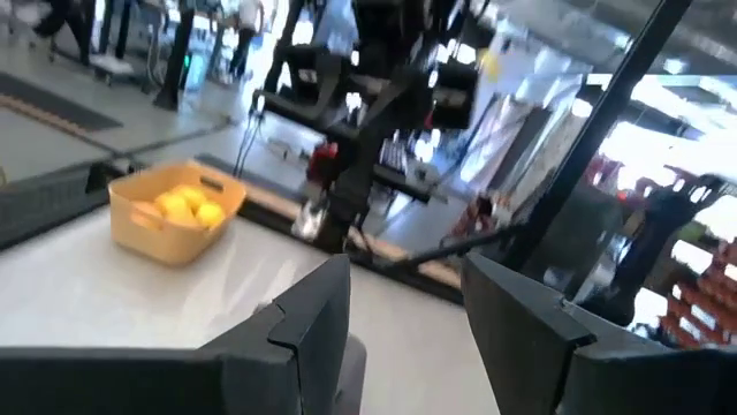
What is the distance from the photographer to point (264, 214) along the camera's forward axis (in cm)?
78.8

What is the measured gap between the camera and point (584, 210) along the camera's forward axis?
236.6cm

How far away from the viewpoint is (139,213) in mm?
503

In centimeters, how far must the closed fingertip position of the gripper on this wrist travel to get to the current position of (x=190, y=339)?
42.7

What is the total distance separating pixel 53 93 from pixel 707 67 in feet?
20.16

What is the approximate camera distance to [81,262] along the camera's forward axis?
0.48m

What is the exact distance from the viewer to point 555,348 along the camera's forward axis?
61 millimetres

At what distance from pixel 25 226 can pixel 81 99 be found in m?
3.84

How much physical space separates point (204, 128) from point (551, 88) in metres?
3.91

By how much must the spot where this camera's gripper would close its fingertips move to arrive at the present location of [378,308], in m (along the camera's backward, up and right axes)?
(-0.555, -0.153, 0.002)

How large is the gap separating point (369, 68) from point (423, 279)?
0.54 m

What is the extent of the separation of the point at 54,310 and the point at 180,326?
128 mm

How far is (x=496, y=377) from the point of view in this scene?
84mm

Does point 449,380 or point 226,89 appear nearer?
point 449,380

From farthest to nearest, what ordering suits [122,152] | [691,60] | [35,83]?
[691,60] > [35,83] > [122,152]

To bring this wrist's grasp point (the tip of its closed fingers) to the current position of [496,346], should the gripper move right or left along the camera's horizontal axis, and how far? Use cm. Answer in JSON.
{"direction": "right", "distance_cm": 1.8}

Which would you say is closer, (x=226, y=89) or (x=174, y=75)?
(x=174, y=75)

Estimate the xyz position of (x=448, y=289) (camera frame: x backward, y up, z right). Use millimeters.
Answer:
(-798, -167, 165)

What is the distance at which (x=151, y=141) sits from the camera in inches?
128.77

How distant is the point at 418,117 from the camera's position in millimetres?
334

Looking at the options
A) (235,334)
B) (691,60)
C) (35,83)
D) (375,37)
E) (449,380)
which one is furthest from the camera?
(691,60)

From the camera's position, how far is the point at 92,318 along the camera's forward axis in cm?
41.5

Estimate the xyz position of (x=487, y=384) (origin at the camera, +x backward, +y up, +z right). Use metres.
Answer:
(-0.596, -0.277, 0.186)

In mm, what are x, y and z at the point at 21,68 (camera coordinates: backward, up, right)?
(-3484, 1347, -3295)

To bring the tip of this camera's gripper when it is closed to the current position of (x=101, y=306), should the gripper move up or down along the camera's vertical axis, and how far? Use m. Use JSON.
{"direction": "down", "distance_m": 0.091}

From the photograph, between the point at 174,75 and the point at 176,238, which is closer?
the point at 176,238

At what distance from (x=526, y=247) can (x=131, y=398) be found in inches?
32.20
